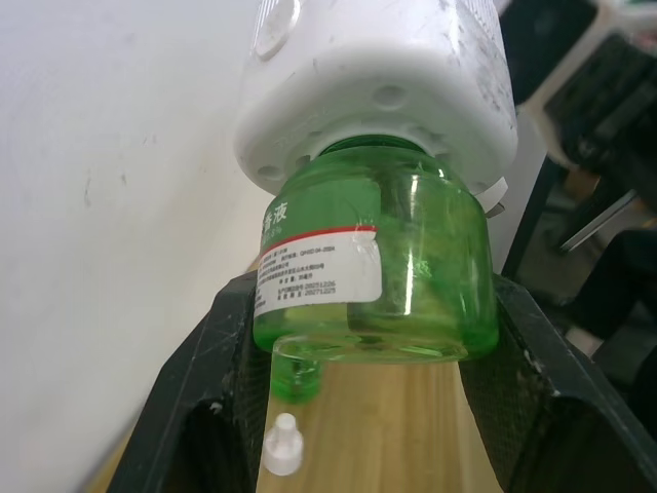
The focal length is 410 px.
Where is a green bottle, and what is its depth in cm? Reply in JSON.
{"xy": [375, 274], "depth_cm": 6.0}
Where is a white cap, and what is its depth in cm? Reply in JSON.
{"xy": [285, 459], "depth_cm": 28.0}
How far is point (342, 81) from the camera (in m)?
0.07
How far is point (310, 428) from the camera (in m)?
0.32
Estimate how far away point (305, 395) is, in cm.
34.0
